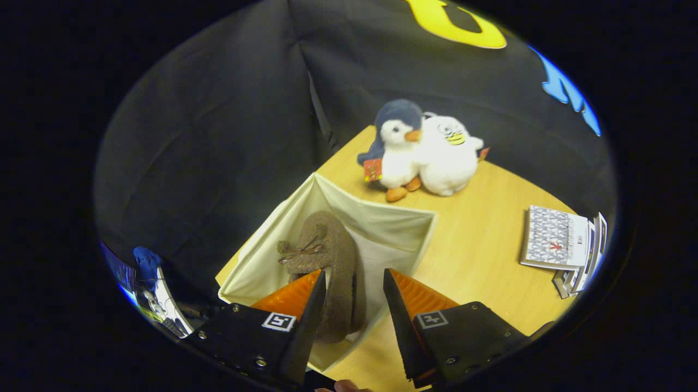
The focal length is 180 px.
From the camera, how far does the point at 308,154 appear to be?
87.9 cm

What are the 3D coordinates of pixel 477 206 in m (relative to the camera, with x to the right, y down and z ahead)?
(0.296, 0.009, 0.359)

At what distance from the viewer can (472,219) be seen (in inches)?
13.47

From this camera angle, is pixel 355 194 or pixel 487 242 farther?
pixel 355 194

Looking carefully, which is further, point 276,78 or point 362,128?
point 362,128

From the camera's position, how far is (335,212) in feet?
0.984

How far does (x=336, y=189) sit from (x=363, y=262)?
6.73 inches

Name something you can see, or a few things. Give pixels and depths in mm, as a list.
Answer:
- wooden bench [480,234]: 316 mm
- storage box [392,226]: 229 mm

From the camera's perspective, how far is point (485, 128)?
1.339 ft

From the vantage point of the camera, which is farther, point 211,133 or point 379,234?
point 211,133

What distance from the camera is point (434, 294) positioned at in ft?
0.310

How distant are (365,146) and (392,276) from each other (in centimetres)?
50.5

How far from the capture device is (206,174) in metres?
0.530

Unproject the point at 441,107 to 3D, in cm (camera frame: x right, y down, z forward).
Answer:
(28.7, -36.1, 45.9)

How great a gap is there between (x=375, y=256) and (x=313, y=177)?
19.2 cm

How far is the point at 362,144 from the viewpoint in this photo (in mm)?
566

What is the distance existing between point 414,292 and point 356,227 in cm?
20.0

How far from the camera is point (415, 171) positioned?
0.362 m
